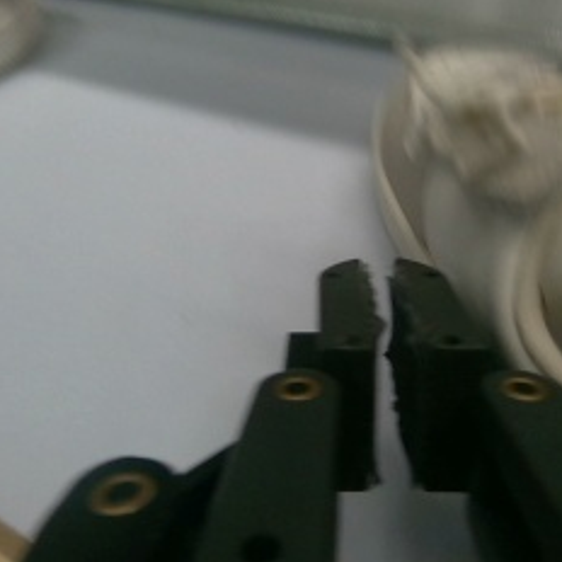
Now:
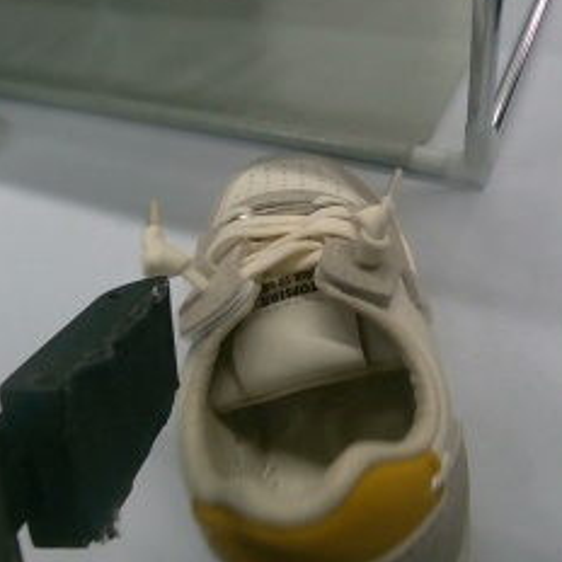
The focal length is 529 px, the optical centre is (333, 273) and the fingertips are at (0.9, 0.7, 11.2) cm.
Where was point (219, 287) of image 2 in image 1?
[549, 145]
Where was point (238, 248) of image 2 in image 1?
[538, 102]
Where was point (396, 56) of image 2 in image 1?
out of view
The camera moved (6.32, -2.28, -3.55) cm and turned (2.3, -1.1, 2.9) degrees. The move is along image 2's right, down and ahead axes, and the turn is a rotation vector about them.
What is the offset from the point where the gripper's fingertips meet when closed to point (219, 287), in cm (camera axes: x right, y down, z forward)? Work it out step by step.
Same point in image 1: (549, 145)
Lens distortion: small
Without the rotation = (549, 145) rotated by (-2.3, 1.1, -2.9) degrees = (553, 155)
Parallax in x = 553 - 219 = 334 px
Pixels from centre = 553 - 333 = 220 px
Depth = (focal length * move right - pixels from centre * move ahead) / parallax = (529 * 6.32 - 220 * (-3.55)) / 334 = (3343.28 - (-781)) / 334 = 4124.28 / 334 = 12.3 cm
Right of the camera = (x - centre x) * depth / focal length = (219 - 333) * 12.3 / 529 = -2.7 cm
Down from the camera = (y - centre y) * depth / focal length = (287 - 273) * 12.3 / 529 = 0.3 cm
Offset = (right, down, depth) - fingertips = (-2.7, 0.3, 12.3) - (0.9, 0.7, 11.2) = (-3.6, -0.4, 1.1) cm
If I closed now, would that point be between the fingertips? maybe
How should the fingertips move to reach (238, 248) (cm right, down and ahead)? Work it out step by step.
Same point in image 1: (538, 102)
Lens distortion: small
Without the rotation = (538, 102) rotated by (-2.3, 1.1, -2.9) degrees = (539, 114)
Parallax in x = 539 - 238 = 301 px
Pixels from centre = 539 - 333 = 206 px
Depth = (focal length * move right - pixels from centre * move ahead) / parallax = (529 * 6.32 - 206 * (-3.55)) / 301 = (3343.28 - (-731.3)) / 301 = 4074.58 / 301 = 13.5 cm
Right of the camera = (x - centre x) * depth / focal length = (238 - 333) * 13.5 / 529 = -2.4 cm
Down from the camera = (y - centre y) * depth / focal length = (248 - 273) * 13.5 / 529 = -0.6 cm
Offset = (right, down, depth) - fingertips = (-2.4, -0.6, 13.5) - (0.9, 0.7, 11.2) = (-3.3, -1.3, 2.3) cm
If I closed now, would that point be between the fingertips? no
